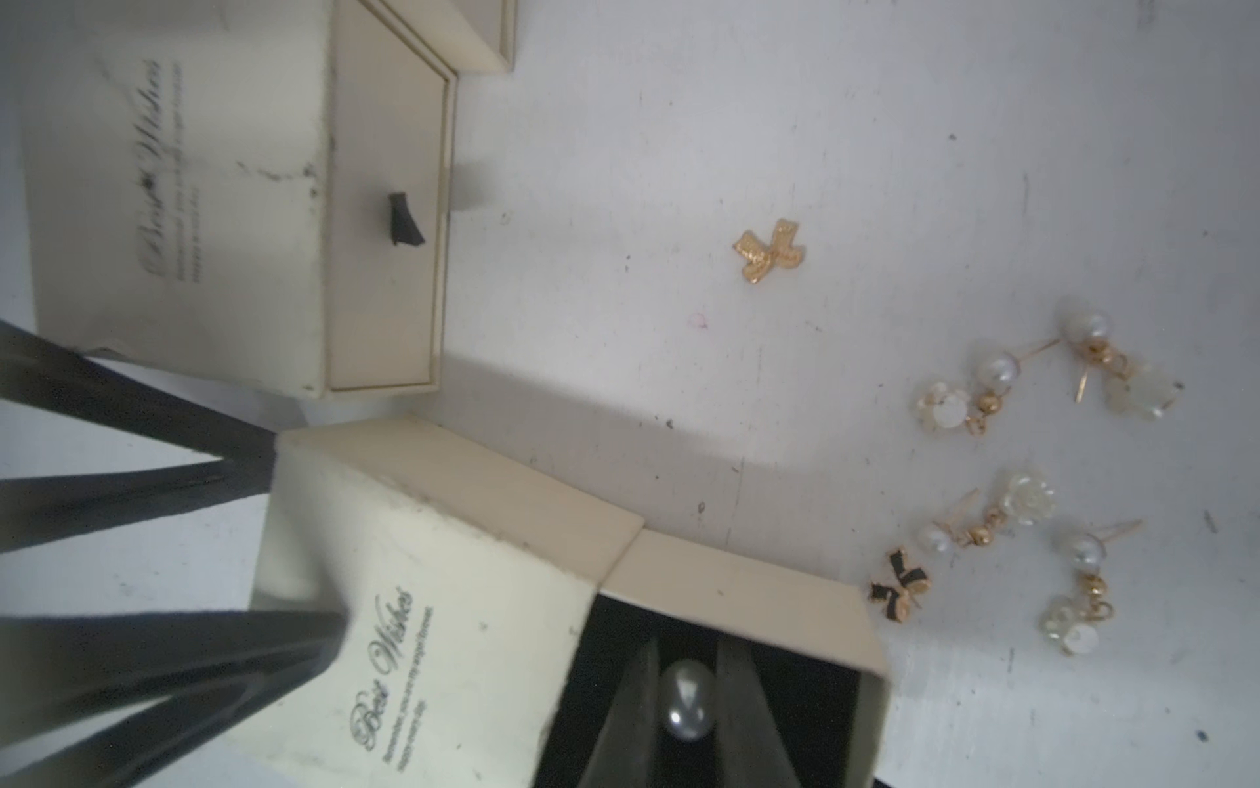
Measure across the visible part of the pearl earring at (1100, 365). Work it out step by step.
True size ≈ 2.8 cm
Endpoints: (1061, 331), (1157, 417)
Size in the image = √((1157 − 1061)² + (417 − 331)²) = 129 px
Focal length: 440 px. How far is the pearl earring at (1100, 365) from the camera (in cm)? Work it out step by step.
Distance from the camera = focal length × true size ÷ size in the image = 440 × 2.8 ÷ 129 = 9.6 cm
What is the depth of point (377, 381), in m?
0.108
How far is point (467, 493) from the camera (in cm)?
10.1
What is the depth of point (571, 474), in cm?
12.2
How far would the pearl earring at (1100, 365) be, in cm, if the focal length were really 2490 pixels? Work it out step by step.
Distance from the camera = focal length × true size ÷ size in the image = 2490 × 2.8 ÷ 129 = 54.0 cm
